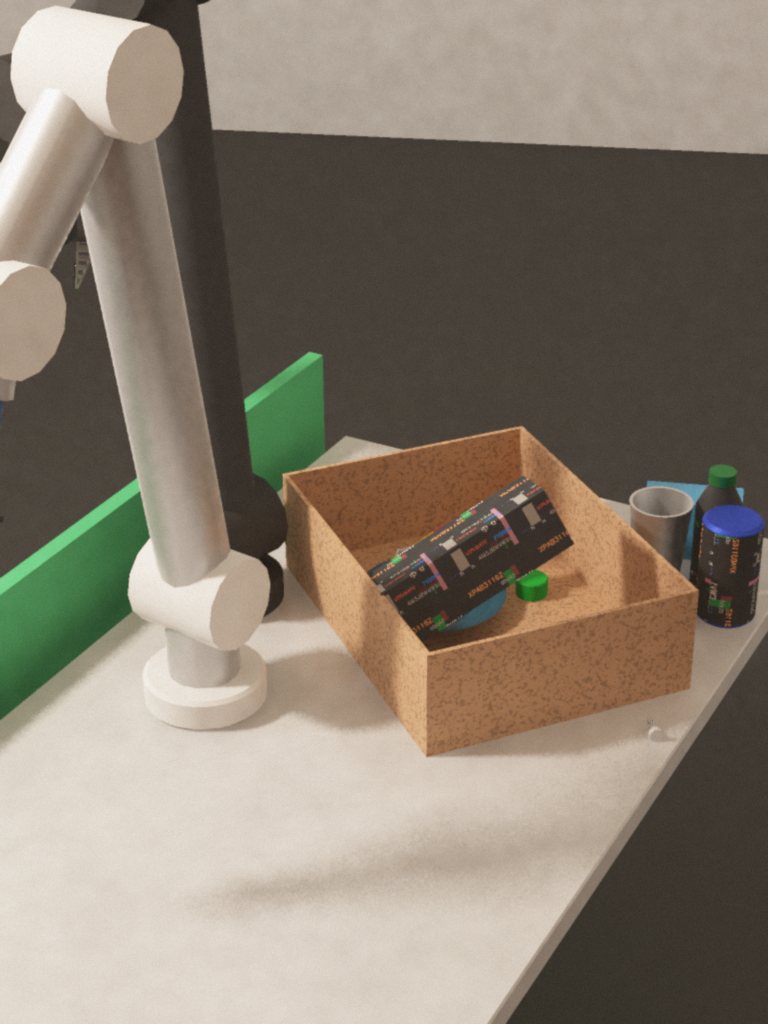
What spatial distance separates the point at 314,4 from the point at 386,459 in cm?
351.0

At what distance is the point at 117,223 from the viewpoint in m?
1.627

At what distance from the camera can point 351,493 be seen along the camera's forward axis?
7.192ft

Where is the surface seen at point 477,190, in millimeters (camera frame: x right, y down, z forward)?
(253, -870, 5172)

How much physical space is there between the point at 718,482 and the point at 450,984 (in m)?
0.716

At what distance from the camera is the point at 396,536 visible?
7.366 feet

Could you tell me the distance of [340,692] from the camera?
6.511ft

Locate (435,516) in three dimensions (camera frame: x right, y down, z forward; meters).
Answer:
(0.061, 0.005, 2.254)

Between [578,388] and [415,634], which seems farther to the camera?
[578,388]

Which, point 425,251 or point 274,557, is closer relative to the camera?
point 274,557

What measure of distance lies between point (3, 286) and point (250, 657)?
589 mm

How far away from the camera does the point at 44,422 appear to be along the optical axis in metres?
3.970

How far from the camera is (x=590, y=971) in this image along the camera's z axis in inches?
100.16

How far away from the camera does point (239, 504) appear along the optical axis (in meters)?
2.059

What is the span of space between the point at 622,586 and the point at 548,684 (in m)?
0.215

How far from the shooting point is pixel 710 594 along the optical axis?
2.071 m

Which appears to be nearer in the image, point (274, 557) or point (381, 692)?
point (381, 692)
